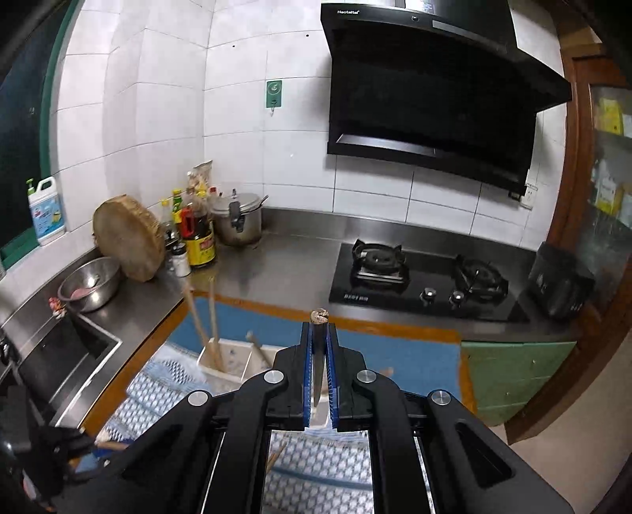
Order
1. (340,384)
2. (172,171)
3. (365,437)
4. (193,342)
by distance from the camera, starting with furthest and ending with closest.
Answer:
(172,171)
(193,342)
(365,437)
(340,384)

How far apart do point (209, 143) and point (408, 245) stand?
105.9cm

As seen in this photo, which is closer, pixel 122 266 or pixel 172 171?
pixel 122 266

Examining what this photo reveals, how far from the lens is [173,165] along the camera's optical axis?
2.736ft

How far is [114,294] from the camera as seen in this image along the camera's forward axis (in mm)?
639

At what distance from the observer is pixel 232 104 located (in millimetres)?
882

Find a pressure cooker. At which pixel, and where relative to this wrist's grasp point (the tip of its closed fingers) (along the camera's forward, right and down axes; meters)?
(241,218), offset (0.700, -0.264, -0.219)

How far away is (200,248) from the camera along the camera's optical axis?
789mm

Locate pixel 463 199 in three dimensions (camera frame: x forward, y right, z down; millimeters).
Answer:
(896, 654, -304)

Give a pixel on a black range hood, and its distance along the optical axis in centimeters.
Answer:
[434,91], 63.9 centimeters

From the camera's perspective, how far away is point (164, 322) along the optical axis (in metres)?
0.562

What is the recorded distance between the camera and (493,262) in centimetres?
95.8

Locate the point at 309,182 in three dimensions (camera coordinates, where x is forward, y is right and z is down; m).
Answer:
(1.011, -0.021, -0.375)

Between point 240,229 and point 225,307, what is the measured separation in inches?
12.91

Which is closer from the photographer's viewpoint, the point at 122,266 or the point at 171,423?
the point at 171,423

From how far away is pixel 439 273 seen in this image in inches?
34.40

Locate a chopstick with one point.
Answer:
(318, 316)

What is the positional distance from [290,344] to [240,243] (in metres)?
0.592

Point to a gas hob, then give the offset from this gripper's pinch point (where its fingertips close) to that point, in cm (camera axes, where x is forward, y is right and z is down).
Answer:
(422,280), offset (69.3, 39.1, 0.6)

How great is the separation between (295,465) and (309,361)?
0.339m

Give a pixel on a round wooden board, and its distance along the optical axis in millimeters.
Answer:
[130, 237], 626 millimeters

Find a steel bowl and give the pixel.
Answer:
(89, 283)

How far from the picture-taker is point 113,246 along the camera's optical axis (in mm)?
663
